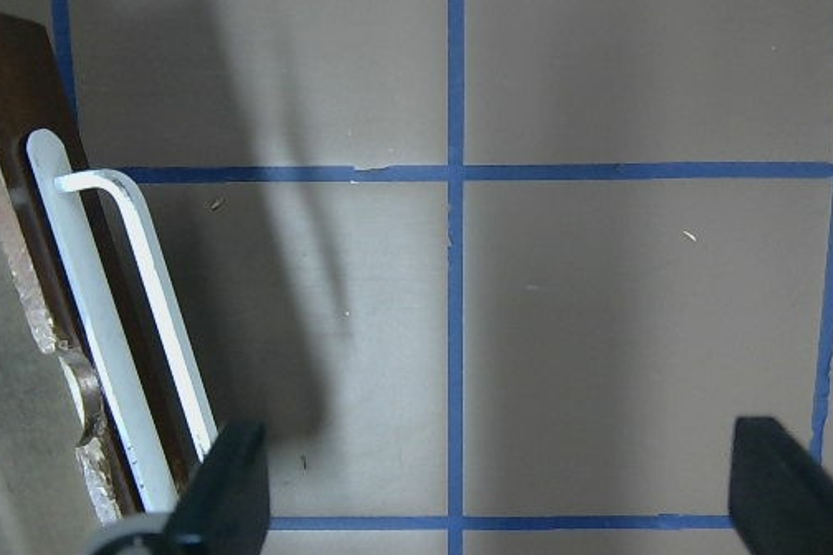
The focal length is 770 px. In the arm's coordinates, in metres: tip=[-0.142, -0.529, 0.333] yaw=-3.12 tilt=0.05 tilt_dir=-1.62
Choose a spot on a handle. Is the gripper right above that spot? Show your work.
Handle: pixel (162, 294)
Where the gripper would land: (470, 233)
Error right in the picture ≈ -0.136 m
Error up in the picture ≈ -0.005 m
Picture right, in the arm's axes = (cos(yaw), sin(yaw)) = (cos(-3.12), sin(-3.12)) = (-1.000, -0.022)
Picture up, in the arm's axes = (-sin(yaw), cos(yaw)) = (0.022, -1.000)
Move = error right * picture right + error up * picture up = -0.136 * (-1.000, -0.022) + (-0.005) * (0.022, -1.000) = (0.136, 0.008) m
New position = tip + move = (-0.142, -0.529) + (0.136, 0.008) = (-0.006, -0.521) m
Length of the move = sqrt(0.136^2 + 0.008^2) = 0.136 m
Lined up (within 0.02 m)? 0.136 >= 0.02, so no
